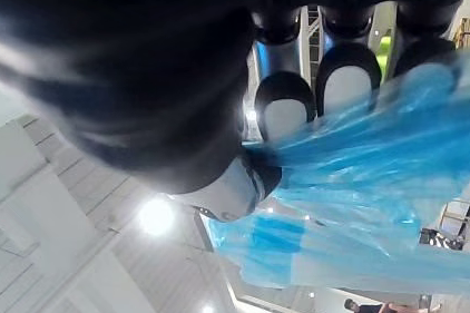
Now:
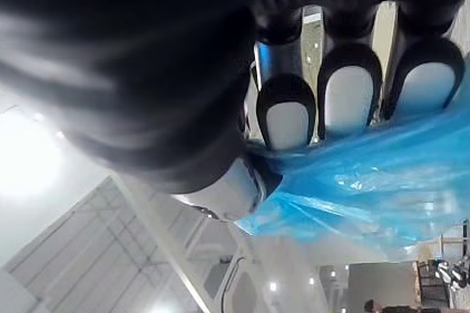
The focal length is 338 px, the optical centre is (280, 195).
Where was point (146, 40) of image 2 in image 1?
on the gripper
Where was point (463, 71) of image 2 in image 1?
on the gripper
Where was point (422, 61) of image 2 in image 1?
on the gripper
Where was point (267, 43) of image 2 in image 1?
on the gripper
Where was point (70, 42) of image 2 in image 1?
on the gripper
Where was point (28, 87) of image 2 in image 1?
on the gripper
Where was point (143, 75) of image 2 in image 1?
on the gripper
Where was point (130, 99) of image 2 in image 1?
on the gripper
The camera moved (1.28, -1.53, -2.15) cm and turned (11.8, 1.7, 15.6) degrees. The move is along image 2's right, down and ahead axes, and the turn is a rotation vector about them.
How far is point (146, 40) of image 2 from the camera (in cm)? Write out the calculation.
Same point in image 1: it moves with the camera, so can't triangulate
Depth by eye ≈ 4.8 cm
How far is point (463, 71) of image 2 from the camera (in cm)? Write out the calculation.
Same point in image 1: it moves with the camera, so can't triangulate
Depth by eye ≈ 9.0 cm
